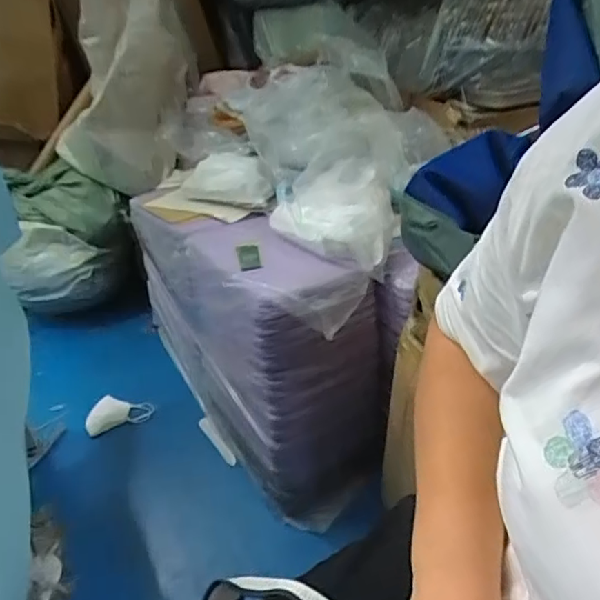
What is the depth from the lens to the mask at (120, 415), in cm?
142.0
